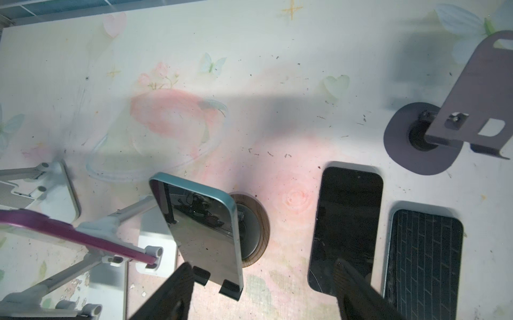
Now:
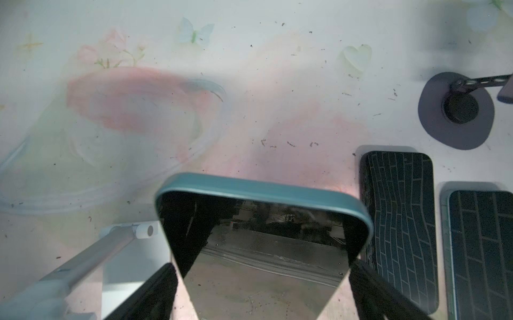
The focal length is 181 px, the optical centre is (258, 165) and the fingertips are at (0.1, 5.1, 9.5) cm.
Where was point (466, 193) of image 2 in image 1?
[410, 213]
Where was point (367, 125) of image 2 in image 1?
[335, 144]
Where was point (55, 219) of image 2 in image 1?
[118, 186]
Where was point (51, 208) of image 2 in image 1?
[117, 179]
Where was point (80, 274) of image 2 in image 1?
[125, 217]
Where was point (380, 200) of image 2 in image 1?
[331, 206]
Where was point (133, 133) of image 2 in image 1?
[165, 135]
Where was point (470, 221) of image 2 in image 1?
[406, 237]
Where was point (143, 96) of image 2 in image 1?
[174, 110]
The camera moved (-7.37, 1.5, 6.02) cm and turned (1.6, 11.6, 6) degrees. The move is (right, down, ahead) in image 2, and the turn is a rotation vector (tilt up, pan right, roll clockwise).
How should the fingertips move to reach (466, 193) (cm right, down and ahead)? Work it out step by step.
Match in image 1: (410, 213)
Lens distortion: small
With the camera's turn undone = (410, 213) rotated by (-1.6, -11.6, -6) degrees = (360, 199)
Shift in x = 360 - 466 = -106 px
Pixels from centre = 360 - 258 = 102 px
Depth = (focal length · move right - pixels from centre · move ahead) / shift = (181 · (-7.37) - 102 · 6.02) / (-106) = (-1333.97 - 614.04) / (-106) = -1948.01 / (-106) = 18.4 cm
Right of the camera ≈ 21.3 cm
Down from the camera ≈ 2.6 cm
From the fingertips = (right, down, depth) - fingertips = (21.3, 2.6, 18.4) - (0.1, 5.1, 9.5) = (21.2, -2.5, 8.9) cm
Between the fingers? no
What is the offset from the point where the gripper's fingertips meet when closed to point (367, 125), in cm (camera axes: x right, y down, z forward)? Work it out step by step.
Match in image 1: (335, 144)
Lens distortion: small
With the camera's turn undone = (335, 144) rotated by (-1.6, -11.6, -6) degrees = (292, 145)
Shift in x = 292 - 367 = -75 px
Pixels from centre = 292 - 258 = 34 px
Depth = (focal length · move right - pixels from centre · move ahead) / shift = (181 · (-7.37) - 34 · 6.02) / (-75) = (-1333.97 - 204.68) / (-75) = -1538.65 / (-75) = 20.5 cm
Right of the camera ≈ 12.4 cm
Down from the camera ≈ -4.3 cm
From the fingertips = (right, down, depth) - fingertips = (12.4, -4.3, 20.5) - (0.1, 5.1, 9.5) = (12.3, -9.4, 11.0) cm
Between the fingers? no
